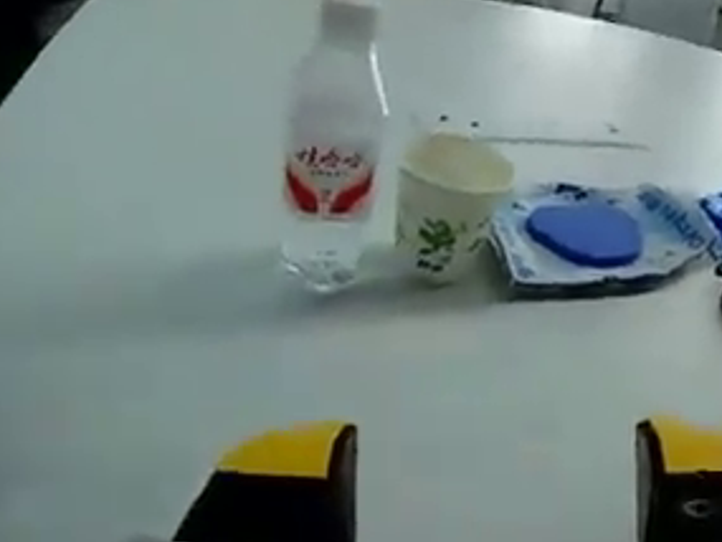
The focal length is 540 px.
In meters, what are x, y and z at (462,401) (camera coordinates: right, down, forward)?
(0.053, 0.073, 0.287)

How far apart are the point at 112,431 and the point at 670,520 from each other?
254 millimetres

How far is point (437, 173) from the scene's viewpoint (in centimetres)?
32.3

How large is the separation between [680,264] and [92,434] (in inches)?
16.72

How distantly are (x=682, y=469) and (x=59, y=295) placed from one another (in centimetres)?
33.3

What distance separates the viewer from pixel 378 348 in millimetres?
310

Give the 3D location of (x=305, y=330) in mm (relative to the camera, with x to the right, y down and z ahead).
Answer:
(-33, 35, 313)

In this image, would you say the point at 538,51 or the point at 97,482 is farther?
the point at 538,51

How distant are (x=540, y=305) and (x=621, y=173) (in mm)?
251

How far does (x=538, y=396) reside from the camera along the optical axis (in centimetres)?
29.2

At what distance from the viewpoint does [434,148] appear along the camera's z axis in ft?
1.089

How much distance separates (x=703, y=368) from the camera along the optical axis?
311mm

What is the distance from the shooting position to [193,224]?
365mm

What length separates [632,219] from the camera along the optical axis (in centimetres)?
41.8

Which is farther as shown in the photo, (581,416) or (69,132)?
(69,132)

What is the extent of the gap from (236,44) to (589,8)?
11.450ft

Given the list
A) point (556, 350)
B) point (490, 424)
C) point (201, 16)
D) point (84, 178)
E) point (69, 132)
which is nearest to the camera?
point (490, 424)

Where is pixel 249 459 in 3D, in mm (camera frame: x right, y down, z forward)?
(-24, 38, 104)

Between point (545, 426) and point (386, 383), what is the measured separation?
0.299 feet

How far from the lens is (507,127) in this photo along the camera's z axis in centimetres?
54.2

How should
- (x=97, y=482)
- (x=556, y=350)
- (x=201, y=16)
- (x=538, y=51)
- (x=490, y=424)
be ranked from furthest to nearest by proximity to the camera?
(x=538, y=51)
(x=201, y=16)
(x=556, y=350)
(x=490, y=424)
(x=97, y=482)

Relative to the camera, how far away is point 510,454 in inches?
10.37

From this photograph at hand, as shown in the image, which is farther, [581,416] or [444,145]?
[444,145]
